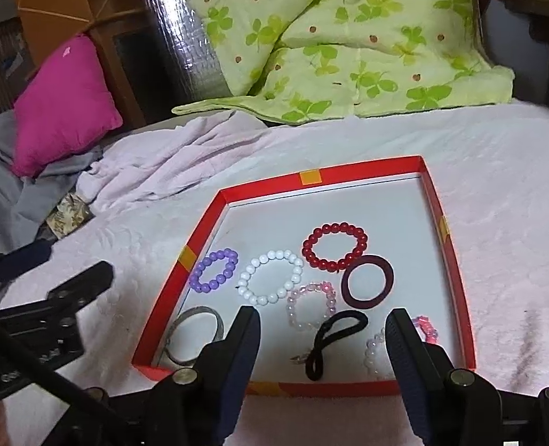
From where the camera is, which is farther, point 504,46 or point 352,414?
point 504,46

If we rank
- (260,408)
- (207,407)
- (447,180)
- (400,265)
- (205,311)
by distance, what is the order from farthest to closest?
(447,180) > (205,311) > (400,265) > (260,408) > (207,407)

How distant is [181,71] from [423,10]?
2.578 ft

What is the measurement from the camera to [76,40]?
0.735m

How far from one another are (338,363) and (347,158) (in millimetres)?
317

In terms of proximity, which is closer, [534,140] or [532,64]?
[534,140]

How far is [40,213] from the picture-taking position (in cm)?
64.2

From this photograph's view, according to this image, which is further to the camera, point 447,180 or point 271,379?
point 447,180

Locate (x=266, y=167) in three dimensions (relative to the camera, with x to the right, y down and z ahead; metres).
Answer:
(-0.014, -0.091, 0.537)

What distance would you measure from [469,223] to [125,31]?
1.097m

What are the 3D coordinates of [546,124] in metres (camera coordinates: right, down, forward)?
(0.439, -0.170, 0.384)

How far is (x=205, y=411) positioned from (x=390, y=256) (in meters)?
0.242

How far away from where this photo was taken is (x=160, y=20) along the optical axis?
0.914 m

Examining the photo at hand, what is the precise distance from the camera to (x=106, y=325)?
0.344 m

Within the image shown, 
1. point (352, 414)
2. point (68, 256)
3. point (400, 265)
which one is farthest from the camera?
point (68, 256)

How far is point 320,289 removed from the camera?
277 millimetres

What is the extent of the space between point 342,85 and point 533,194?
50.7cm

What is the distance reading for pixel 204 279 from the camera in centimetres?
34.2

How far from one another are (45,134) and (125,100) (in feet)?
0.903

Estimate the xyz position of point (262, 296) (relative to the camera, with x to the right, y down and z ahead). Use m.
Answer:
(-0.011, 0.066, 0.289)

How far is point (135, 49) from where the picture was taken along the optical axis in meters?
0.917

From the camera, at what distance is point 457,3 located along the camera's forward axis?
0.584 m

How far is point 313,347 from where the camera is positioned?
236 mm
